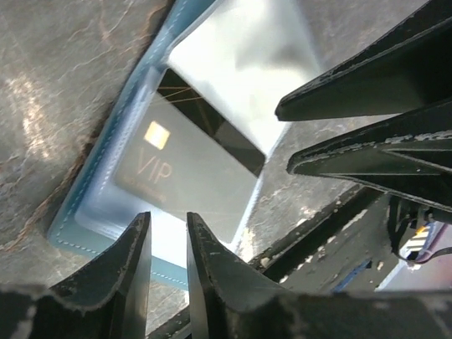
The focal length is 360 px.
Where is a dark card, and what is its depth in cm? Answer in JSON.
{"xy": [190, 165], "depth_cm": 16.7}
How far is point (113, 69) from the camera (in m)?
0.15
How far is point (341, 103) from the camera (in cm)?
16.5
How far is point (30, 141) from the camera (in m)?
0.13
